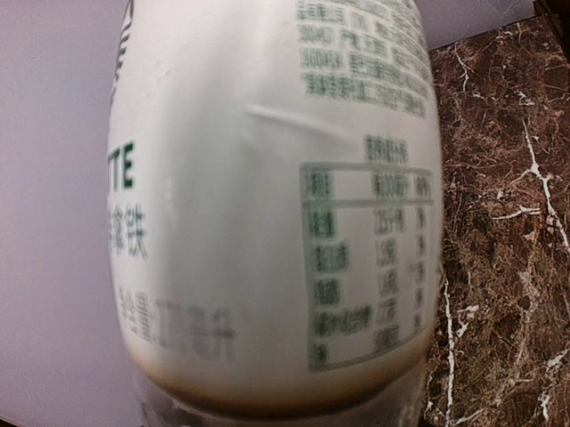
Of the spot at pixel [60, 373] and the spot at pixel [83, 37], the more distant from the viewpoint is the spot at pixel [83, 37].
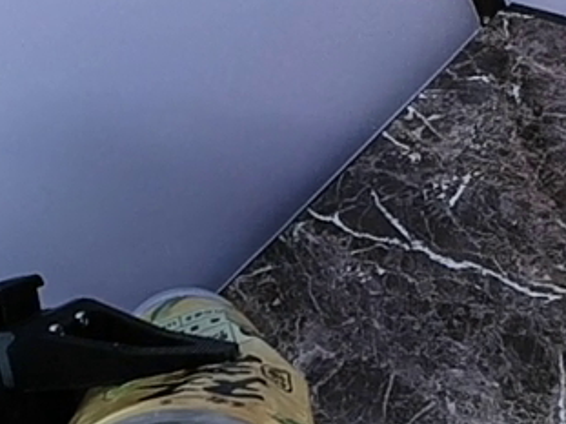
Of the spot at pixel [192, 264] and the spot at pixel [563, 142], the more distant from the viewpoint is the spot at pixel [192, 264].
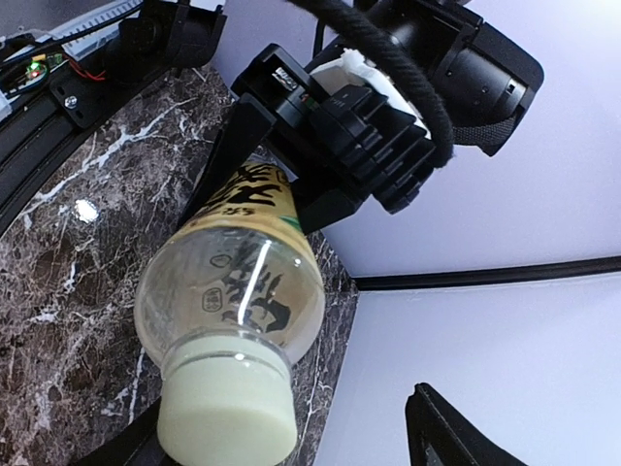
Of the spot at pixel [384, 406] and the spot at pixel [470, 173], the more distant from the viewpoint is the spot at pixel [384, 406].
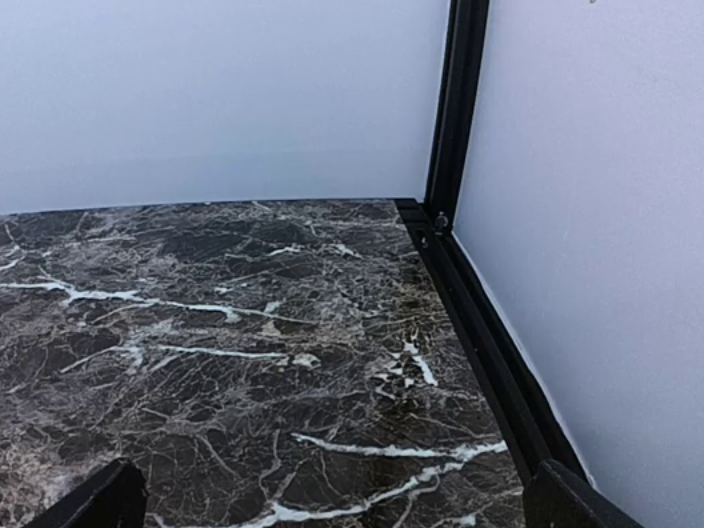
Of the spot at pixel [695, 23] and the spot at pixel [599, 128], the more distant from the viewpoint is the spot at pixel [599, 128].
